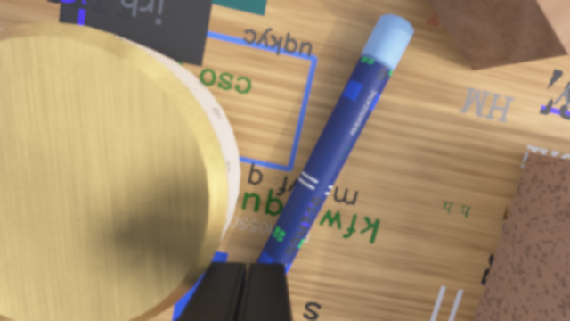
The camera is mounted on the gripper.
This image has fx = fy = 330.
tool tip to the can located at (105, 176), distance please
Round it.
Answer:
about 0.05 metres
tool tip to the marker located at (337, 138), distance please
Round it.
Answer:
about 0.05 metres
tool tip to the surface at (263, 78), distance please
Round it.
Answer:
about 0.07 metres
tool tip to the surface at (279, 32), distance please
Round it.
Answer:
about 0.08 metres
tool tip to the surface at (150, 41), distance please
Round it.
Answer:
about 0.09 metres
